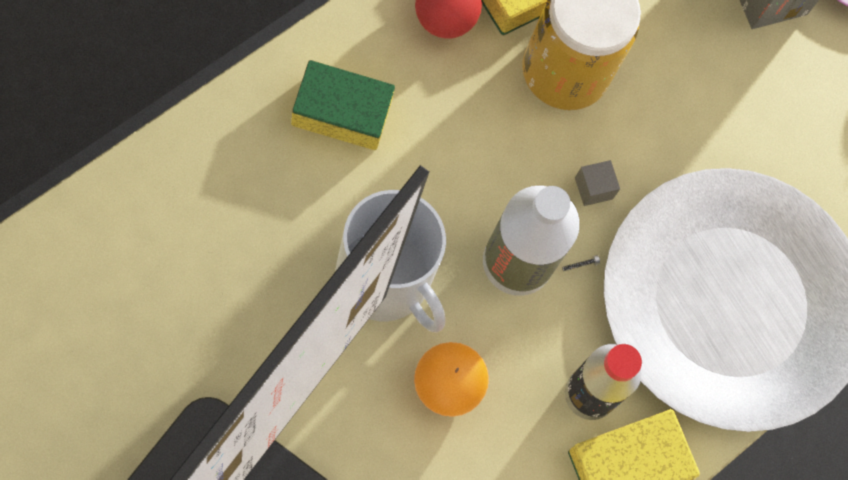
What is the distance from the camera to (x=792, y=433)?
2299 mm

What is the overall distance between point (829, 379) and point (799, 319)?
0.065m

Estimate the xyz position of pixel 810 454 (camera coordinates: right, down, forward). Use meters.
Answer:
(0.573, 0.318, 2.292)

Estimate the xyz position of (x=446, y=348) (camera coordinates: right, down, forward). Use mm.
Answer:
(20, 96, 1365)

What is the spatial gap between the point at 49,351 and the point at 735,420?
0.622 meters

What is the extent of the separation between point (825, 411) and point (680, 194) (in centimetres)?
96.0

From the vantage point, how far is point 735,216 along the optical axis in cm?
148.7

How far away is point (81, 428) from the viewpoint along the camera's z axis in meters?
1.359

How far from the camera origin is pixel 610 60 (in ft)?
4.592

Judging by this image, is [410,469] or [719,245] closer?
[410,469]

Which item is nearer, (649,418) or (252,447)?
(252,447)

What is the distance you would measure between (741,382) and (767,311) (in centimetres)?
7.6

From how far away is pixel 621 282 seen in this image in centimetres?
144.3

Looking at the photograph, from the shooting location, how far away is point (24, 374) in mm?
1367

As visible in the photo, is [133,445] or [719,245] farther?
[719,245]

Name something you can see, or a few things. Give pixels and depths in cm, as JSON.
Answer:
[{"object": "sponge", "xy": [342, 105], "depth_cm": 144.1}, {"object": "jar", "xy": [579, 50], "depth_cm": 138.8}]

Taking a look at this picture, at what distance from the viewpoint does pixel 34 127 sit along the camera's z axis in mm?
2119

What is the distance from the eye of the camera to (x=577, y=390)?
1.373 meters
